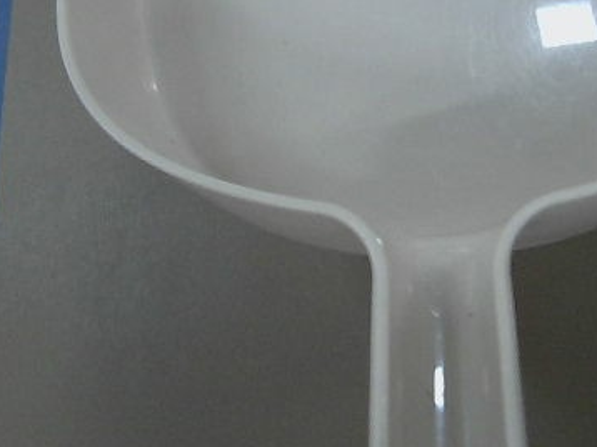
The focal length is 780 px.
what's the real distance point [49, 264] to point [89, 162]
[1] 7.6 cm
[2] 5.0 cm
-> 2
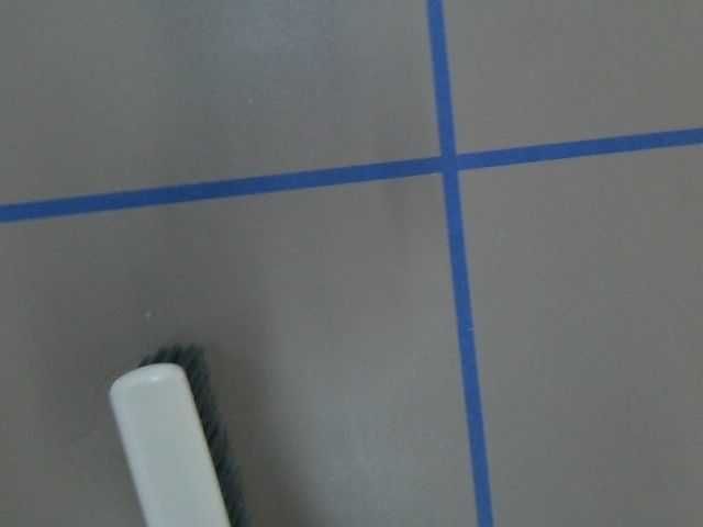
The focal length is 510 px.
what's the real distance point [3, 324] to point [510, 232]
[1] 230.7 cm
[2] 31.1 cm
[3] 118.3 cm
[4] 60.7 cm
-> 2
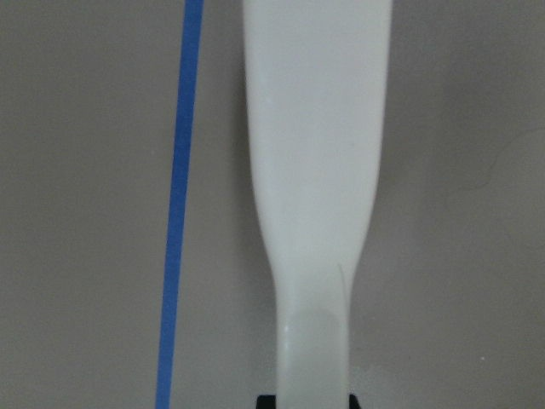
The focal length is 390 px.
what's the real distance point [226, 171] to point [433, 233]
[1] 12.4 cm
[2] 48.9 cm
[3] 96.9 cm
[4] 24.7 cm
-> 1
